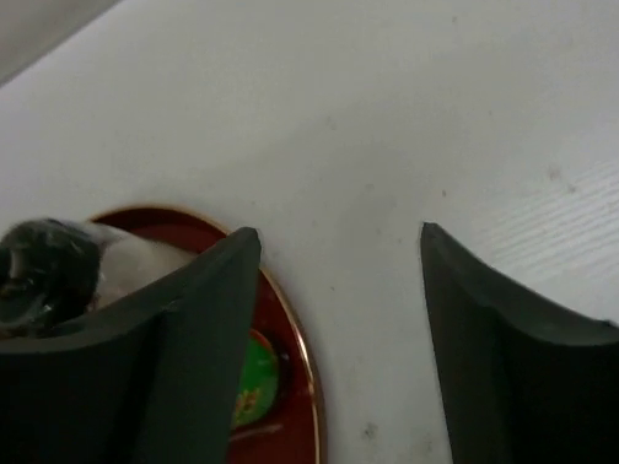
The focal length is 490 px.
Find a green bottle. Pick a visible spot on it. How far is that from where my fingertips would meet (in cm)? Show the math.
Where the fingertips would meet: pixel (339, 236), depth ≈ 14.9 cm
Green bottle: pixel (253, 378), depth ≈ 25.3 cm
Forward = object depth − fingertip depth = 25.3 − 14.9 = 10.4 cm
Right of the fingertips ≈ -4.9 cm
Down from the fingertips ≈ 8.9 cm
Total distance = √(forward² + right² + down²) = √(10.4² + (-4.9)² + 8.9²) = 14.5 cm
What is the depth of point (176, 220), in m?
0.34
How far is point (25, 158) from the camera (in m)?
0.44
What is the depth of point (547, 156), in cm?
26.6
